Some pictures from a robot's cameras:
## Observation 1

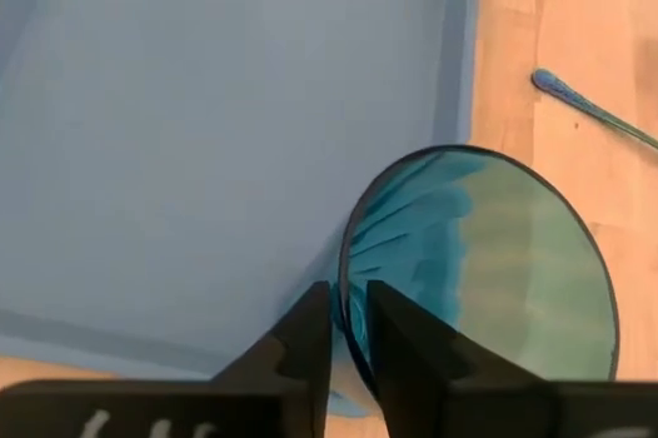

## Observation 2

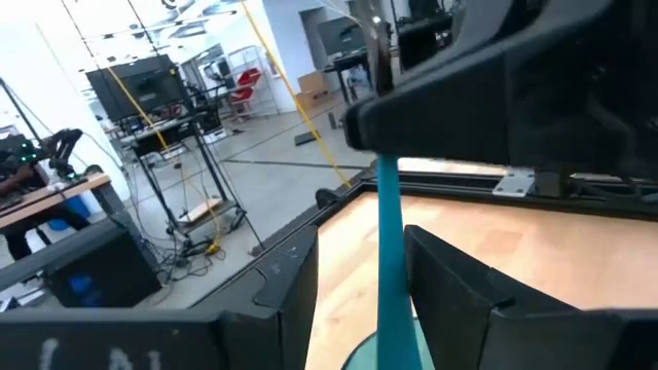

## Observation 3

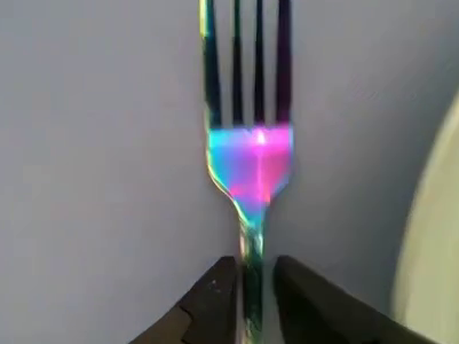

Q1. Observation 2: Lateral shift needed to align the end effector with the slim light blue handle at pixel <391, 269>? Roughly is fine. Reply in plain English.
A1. Close to 7 millimeters to the right.

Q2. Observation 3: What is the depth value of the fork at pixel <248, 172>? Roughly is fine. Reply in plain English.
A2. Looks like 104 millimeters.

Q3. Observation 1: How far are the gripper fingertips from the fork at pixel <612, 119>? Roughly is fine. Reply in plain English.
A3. About 335 millimeters from the fork at pixel <612, 119>.

